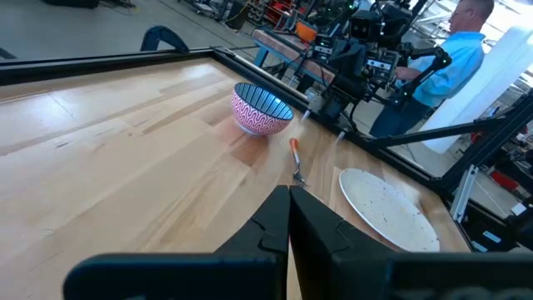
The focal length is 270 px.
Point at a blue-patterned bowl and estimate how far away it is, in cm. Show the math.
Location: (263, 115)
Edge pixels: (233, 98), (285, 127)
Apparent span = √((285 − 233)² + (127 − 98)²) = 60 px
Real span ≈ 10.2 cm
Distance = focal length × real span ÷ apparent span = 270 × 10.2 ÷ 60 = 45.9 cm
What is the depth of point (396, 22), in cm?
58.2
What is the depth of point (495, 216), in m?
0.722
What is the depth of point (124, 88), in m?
0.411
